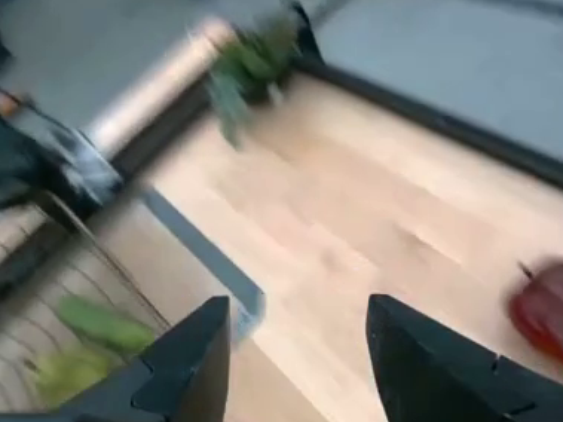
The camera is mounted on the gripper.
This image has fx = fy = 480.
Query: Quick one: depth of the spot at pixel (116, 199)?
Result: 67.2 centimeters.
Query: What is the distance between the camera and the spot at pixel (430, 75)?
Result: 177.1 centimeters.
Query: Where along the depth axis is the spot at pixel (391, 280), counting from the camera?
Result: 46.5 centimeters.
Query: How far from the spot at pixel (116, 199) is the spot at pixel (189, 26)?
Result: 207.0 centimeters.
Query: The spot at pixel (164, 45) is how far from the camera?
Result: 248.9 centimeters.
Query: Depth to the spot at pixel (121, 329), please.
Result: 51.0 centimeters.
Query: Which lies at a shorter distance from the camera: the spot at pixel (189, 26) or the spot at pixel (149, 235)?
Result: The spot at pixel (149, 235).
